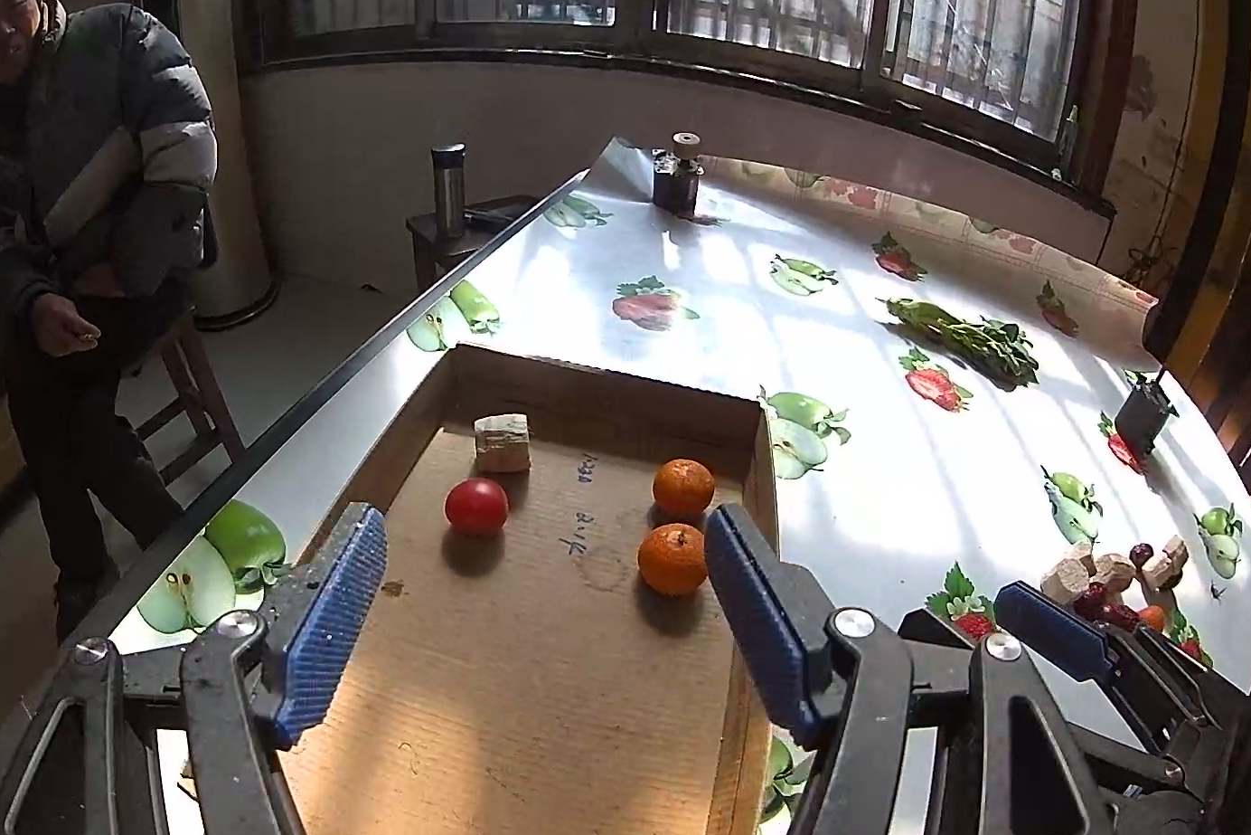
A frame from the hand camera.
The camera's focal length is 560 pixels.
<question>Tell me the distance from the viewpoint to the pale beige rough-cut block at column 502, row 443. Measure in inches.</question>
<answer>11.7 in.</answer>
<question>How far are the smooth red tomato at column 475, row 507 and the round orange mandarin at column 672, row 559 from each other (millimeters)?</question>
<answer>99 mm.</answer>
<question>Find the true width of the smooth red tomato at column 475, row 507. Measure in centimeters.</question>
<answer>3.3 cm.</answer>
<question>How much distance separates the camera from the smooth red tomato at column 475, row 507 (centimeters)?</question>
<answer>26.7 cm.</answer>
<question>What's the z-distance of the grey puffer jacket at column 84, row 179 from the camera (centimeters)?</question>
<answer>61.6 cm.</answer>
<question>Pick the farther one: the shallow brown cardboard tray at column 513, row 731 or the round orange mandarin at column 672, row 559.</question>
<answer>The round orange mandarin.</answer>
